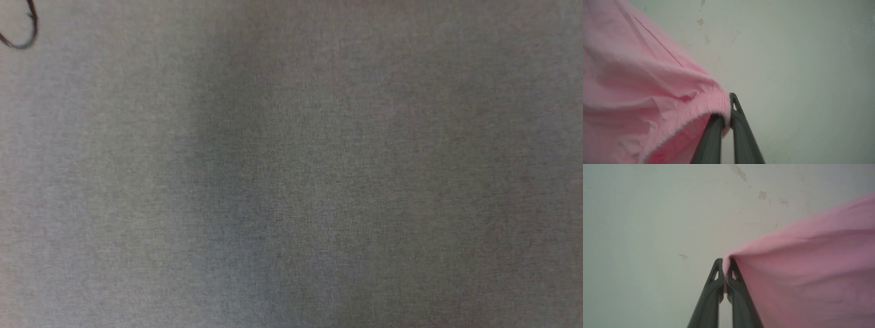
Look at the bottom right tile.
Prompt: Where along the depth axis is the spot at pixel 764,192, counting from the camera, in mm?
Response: 242

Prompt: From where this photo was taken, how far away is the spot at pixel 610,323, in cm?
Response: 22

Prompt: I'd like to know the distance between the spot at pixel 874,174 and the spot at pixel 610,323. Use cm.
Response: 58

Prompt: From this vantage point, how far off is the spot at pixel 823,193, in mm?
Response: 258

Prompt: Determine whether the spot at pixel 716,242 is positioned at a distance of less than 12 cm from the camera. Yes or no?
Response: no

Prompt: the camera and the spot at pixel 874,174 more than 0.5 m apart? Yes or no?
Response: no

